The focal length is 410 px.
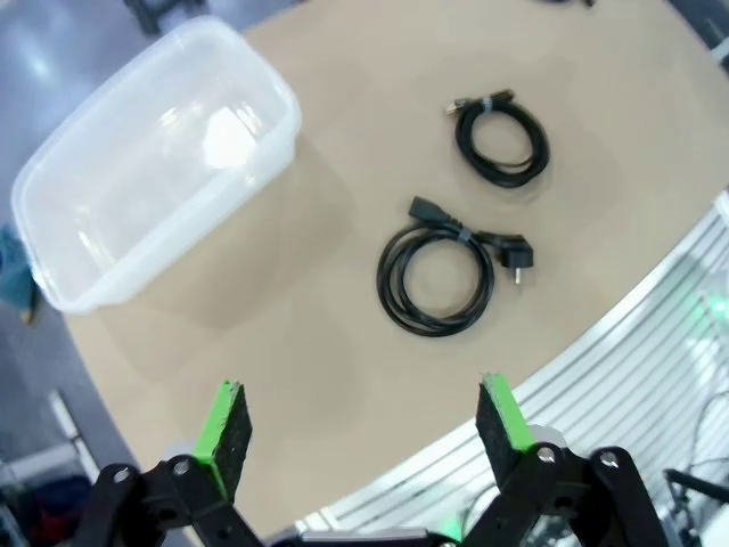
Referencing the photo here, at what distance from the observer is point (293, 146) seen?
1.421ft

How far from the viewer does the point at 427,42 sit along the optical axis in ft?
1.65

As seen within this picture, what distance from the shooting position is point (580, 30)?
50.9cm

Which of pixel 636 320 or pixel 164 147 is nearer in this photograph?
pixel 164 147

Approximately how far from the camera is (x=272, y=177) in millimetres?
466

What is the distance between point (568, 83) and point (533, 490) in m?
0.59

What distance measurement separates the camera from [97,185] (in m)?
0.46

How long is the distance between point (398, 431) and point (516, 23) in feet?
1.95

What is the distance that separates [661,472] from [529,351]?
472 mm

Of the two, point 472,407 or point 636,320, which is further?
point 636,320

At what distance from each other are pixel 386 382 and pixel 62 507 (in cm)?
155.4

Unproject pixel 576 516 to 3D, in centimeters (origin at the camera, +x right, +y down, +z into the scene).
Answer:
(5.7, 6.3, 8.7)

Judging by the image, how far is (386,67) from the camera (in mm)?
497

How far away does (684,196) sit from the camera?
1.547 feet

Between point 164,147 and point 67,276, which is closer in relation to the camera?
point 67,276

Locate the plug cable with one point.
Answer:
(435, 279)

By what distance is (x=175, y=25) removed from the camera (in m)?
1.53

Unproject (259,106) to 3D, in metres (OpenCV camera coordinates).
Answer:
(-0.125, -0.212, 0.459)
